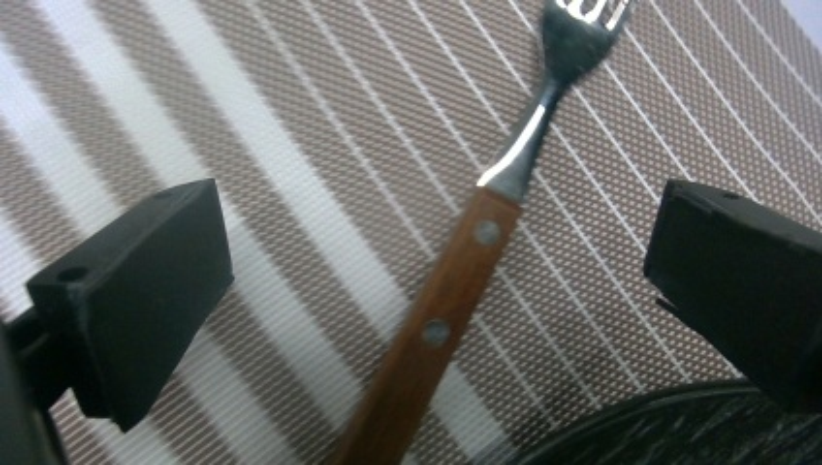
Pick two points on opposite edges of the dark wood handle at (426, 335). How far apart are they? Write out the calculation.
Actual size ≈ 1.4 cm
Endpoints: (404, 323), (454, 350)
Size in the image = √((454 − 404)² + (350 − 323)²) = 57 px
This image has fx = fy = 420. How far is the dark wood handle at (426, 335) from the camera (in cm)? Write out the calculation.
Depth = focal length × actual size / size in the image = 420 × 1.4 / 57 = 10.3 cm
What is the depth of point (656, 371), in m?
0.116
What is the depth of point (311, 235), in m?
0.111
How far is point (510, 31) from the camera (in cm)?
12.2
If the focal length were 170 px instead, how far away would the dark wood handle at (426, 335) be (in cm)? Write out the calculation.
Depth = focal length × actual size / size in the image = 170 × 1.4 / 57 = 4.2 cm
